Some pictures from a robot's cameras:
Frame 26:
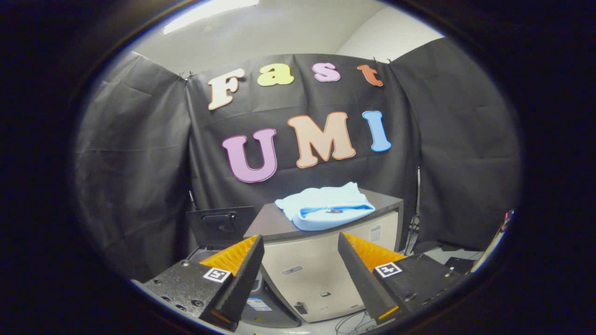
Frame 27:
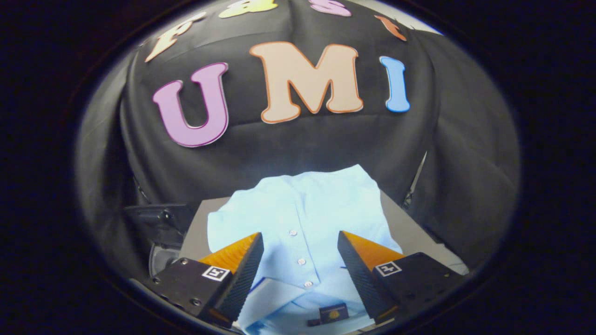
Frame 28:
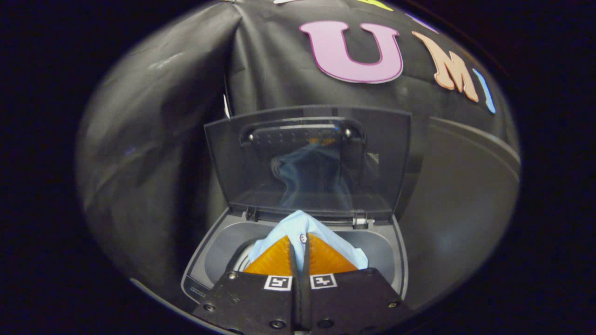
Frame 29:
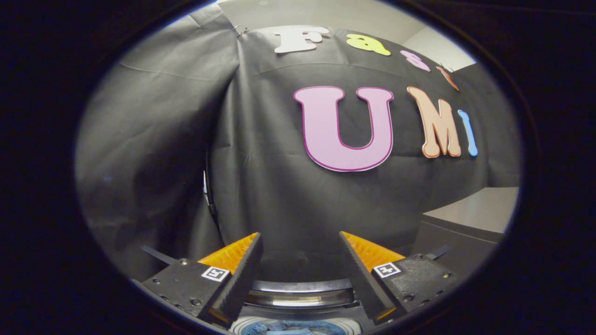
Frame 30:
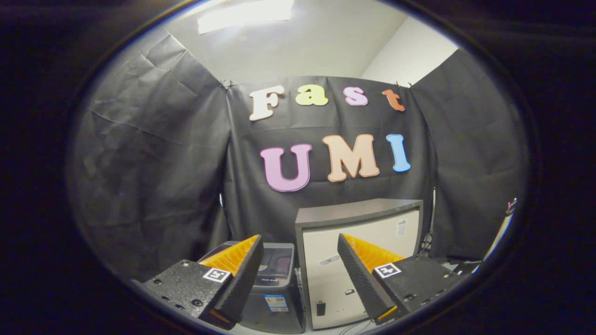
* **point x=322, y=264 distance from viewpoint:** 296 millimeters
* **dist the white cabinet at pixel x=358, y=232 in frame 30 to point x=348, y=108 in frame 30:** 931 millimeters
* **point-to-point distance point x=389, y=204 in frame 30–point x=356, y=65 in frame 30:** 2242 millimeters
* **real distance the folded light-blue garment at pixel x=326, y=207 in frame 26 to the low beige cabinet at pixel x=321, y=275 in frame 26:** 202 millimeters
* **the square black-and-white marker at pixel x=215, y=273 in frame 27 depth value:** 59 millimeters
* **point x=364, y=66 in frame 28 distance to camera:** 286 millimeters
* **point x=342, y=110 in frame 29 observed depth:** 376 millimeters
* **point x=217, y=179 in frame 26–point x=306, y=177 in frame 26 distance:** 499 millimeters
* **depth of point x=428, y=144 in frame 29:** 344 millimeters
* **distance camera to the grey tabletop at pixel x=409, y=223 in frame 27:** 179 millimeters
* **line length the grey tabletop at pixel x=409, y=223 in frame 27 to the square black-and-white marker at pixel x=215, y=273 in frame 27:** 248 millimeters
